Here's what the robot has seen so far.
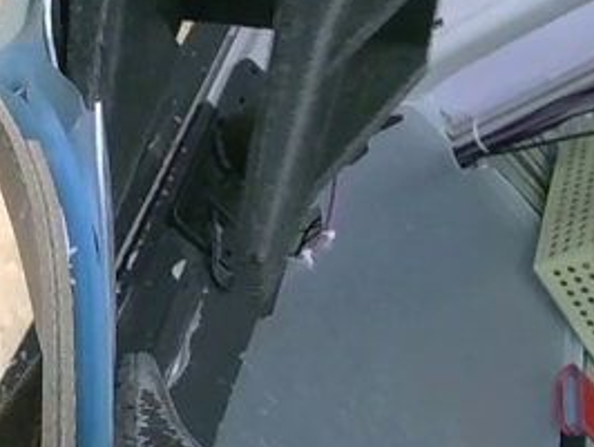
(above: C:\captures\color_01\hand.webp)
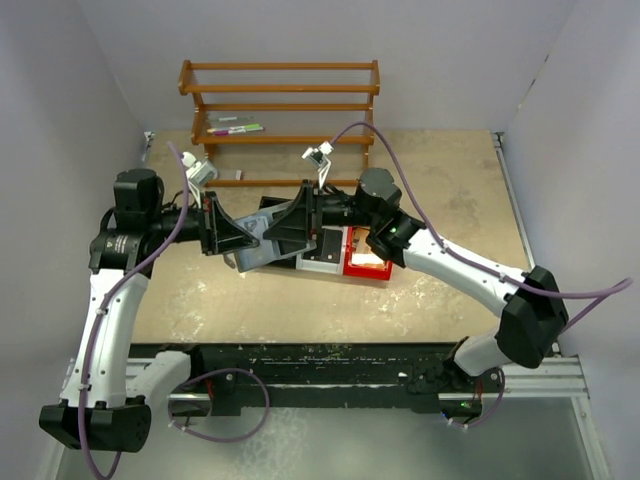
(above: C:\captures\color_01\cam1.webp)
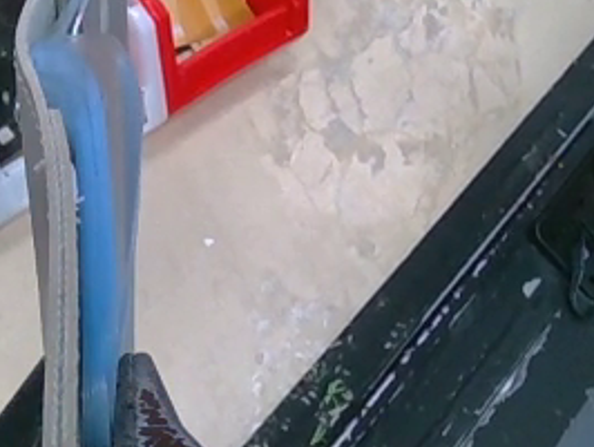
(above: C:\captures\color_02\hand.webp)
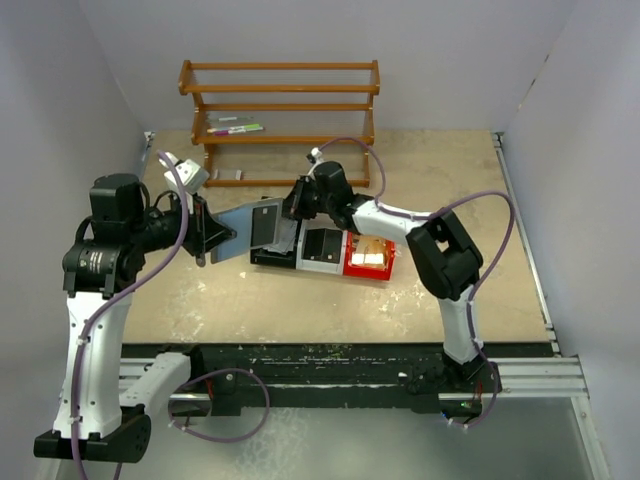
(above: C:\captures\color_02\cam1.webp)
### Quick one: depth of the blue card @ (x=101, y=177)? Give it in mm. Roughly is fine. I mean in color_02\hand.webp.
111 mm

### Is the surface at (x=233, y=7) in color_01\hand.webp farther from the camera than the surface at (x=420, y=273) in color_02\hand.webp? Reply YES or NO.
NO

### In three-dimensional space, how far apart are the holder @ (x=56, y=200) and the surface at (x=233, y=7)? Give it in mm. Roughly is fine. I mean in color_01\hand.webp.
105 mm

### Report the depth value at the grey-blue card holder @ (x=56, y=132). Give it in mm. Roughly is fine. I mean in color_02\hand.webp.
113 mm

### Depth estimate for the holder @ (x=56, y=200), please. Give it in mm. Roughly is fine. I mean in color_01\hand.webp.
99 mm

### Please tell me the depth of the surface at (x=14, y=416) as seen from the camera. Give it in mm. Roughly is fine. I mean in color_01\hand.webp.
106 mm

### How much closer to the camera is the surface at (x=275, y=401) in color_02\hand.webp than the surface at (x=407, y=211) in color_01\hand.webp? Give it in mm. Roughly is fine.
351 mm

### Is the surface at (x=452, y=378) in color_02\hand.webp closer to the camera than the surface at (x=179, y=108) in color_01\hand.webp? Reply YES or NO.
YES

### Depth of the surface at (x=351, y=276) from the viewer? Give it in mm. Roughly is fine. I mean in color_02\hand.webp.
564 mm

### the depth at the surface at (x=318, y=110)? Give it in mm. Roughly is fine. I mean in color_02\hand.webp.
588 mm

